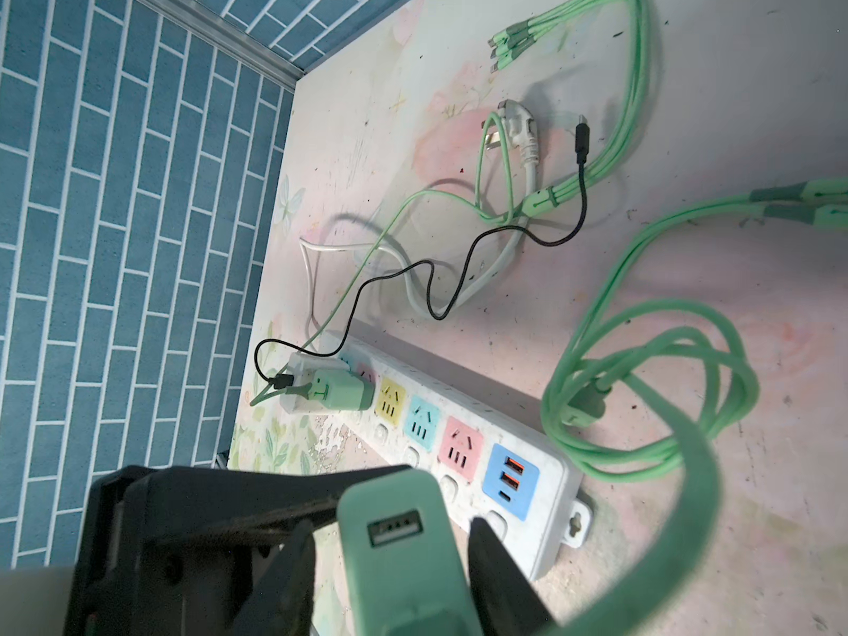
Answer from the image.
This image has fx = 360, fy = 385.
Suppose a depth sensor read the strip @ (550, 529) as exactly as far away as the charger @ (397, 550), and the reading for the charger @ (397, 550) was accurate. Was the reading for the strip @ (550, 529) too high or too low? too low
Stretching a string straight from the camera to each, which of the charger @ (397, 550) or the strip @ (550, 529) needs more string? the strip
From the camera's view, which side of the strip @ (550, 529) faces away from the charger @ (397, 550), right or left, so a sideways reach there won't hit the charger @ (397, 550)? right
